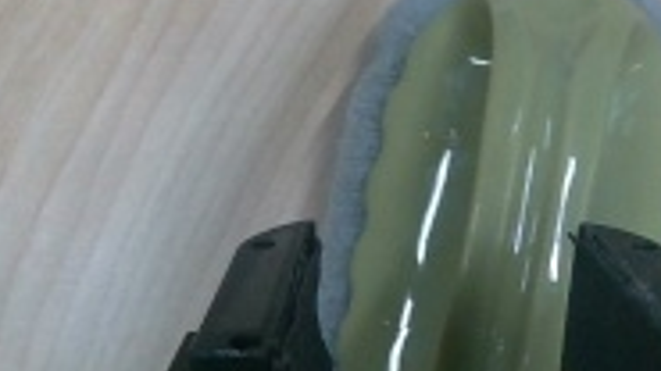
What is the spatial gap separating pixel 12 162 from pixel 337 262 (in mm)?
95

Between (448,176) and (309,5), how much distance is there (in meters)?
0.07

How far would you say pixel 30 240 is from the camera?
20.5cm

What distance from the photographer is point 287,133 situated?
0.20 metres

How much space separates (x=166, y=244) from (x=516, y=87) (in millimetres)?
98

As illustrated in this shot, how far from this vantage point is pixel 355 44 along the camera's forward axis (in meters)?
0.20

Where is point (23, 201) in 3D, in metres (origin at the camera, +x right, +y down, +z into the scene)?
(-0.080, 0.005, 0.207)

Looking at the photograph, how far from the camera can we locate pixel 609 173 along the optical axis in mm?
150

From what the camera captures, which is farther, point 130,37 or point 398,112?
point 130,37

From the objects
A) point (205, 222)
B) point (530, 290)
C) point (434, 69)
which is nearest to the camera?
point (530, 290)

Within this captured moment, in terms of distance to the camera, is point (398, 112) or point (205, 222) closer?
point (398, 112)

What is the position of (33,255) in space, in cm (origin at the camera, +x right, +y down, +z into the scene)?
(-7.6, 1.8, 20.4)

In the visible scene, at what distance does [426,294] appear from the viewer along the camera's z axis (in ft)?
0.50

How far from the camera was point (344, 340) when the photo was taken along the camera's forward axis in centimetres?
16.2

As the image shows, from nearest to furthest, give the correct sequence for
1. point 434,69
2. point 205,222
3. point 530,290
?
point 530,290, point 434,69, point 205,222

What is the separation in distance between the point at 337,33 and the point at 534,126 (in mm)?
71

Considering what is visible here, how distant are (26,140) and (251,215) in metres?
0.06

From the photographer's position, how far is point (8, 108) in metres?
0.21

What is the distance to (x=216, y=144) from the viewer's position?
0.662ft

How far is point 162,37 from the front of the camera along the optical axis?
20.9cm

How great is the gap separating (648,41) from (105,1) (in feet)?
0.45

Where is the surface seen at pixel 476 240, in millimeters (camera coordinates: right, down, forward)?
(28, 11, 146)
